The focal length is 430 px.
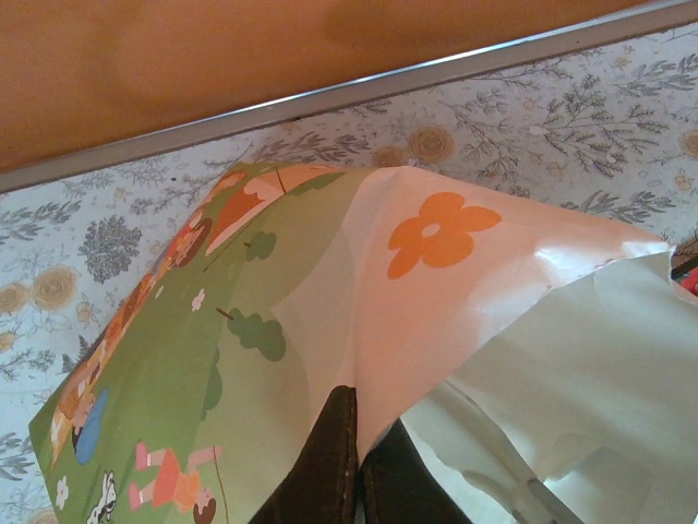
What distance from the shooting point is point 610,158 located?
35.5cm

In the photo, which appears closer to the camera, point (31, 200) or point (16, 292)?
point (16, 292)

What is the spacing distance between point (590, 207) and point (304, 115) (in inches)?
10.52

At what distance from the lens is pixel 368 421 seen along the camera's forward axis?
0.07 meters

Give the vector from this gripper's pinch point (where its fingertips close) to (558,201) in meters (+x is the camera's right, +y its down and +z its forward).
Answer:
(0.170, -0.082, 0.252)

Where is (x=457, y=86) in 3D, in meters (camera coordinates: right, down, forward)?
(0.100, -0.162, 0.395)

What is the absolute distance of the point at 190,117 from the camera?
43.0 cm

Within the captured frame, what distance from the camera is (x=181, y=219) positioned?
381 millimetres

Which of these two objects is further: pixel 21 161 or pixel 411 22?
pixel 21 161

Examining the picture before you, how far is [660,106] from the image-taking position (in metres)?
0.36

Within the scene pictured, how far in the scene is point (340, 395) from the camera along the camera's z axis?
0.09m

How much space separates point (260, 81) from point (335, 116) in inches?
3.24

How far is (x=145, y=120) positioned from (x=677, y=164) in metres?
0.48

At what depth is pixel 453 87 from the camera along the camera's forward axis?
1.295 ft

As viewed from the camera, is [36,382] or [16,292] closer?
[36,382]

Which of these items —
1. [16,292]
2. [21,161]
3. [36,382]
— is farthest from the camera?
[21,161]

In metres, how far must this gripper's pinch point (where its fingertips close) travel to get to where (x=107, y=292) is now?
0.34

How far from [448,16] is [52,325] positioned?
445 millimetres

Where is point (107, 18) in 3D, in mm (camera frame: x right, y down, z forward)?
(-186, -187, 324)

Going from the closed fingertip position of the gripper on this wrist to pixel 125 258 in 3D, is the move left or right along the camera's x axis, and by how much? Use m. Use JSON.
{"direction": "left", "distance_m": 0.200}

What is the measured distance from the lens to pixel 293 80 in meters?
0.41

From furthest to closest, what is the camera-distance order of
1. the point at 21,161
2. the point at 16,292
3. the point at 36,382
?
the point at 21,161 > the point at 16,292 > the point at 36,382

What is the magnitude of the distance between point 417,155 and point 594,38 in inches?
8.49

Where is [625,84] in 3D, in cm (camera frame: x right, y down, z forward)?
(24.6, -15.7, 37.6)

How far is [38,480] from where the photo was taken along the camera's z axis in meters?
0.32

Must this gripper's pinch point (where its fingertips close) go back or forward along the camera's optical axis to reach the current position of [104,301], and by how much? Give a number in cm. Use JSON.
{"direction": "forward", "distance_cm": 26.9}
